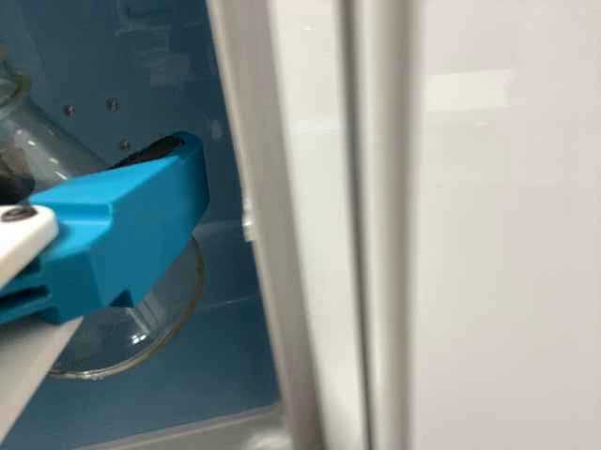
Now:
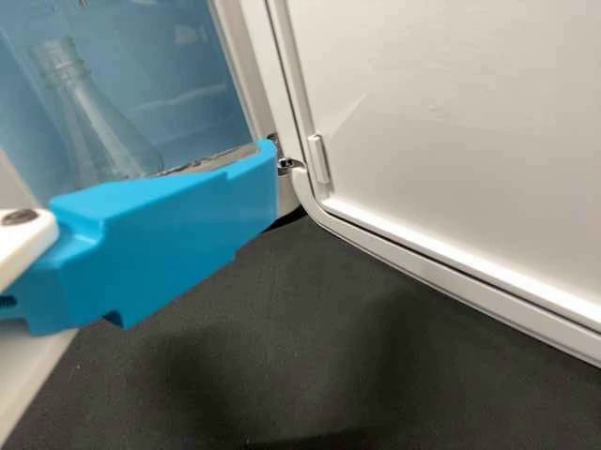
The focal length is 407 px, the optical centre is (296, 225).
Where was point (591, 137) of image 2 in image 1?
out of view
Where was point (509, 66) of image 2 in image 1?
out of view
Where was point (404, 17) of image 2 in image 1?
out of view
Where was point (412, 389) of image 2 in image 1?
out of view
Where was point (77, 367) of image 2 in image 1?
out of view
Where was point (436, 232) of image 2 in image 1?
out of view
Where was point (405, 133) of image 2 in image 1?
out of view
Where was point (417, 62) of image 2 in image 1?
out of view
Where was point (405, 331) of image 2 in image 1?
out of view
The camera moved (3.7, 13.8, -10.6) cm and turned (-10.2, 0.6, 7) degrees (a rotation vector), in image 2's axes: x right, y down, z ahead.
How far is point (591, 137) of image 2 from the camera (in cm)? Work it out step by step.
Match in image 1: out of view, so can't triangulate
Estimated depth ≈ 14.2 cm
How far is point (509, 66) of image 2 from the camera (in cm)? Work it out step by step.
Match in image 1: out of view, so can't triangulate
Estimated depth ≈ 15.1 cm
